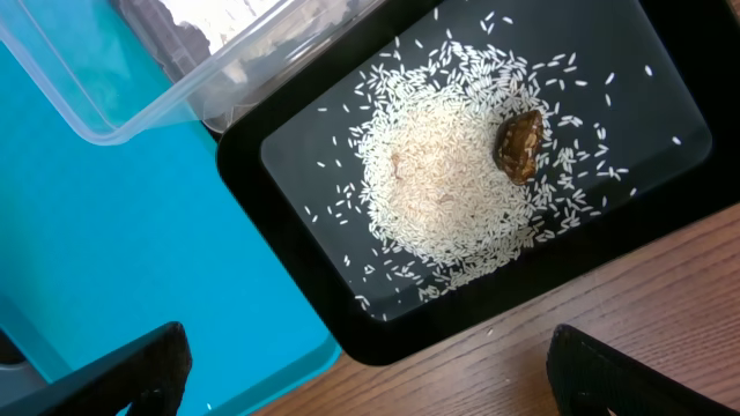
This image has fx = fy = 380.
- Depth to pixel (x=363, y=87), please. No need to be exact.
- 10 in, roughly.
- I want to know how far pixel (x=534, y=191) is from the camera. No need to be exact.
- It's roughly 10 in from the lens.
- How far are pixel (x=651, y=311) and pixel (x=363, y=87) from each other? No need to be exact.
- Around 10 in, point to point.
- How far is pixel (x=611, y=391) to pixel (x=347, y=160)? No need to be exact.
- About 8 in apart.
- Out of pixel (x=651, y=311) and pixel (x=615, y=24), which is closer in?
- Pixel (x=615, y=24) sits closer.
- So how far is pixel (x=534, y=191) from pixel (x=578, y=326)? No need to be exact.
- Estimated: 4 in.
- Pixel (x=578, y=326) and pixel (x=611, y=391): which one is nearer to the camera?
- Pixel (x=611, y=391) is nearer.
